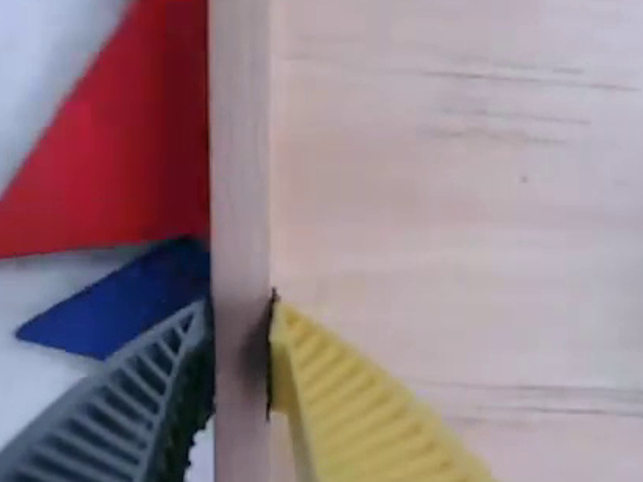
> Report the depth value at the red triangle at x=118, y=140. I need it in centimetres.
15.6
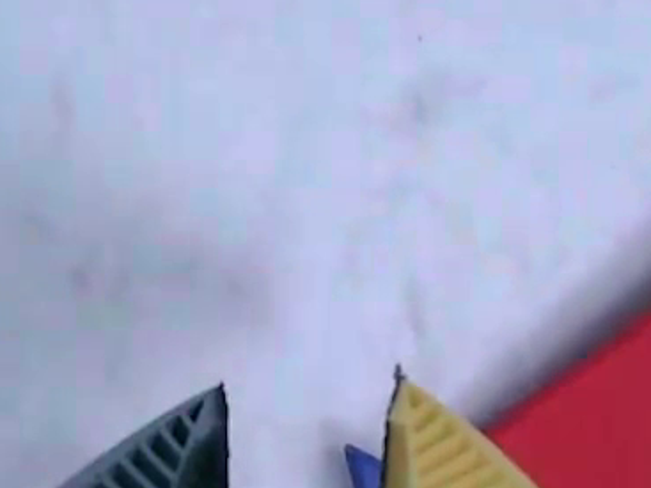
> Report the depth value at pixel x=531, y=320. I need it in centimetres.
15.5
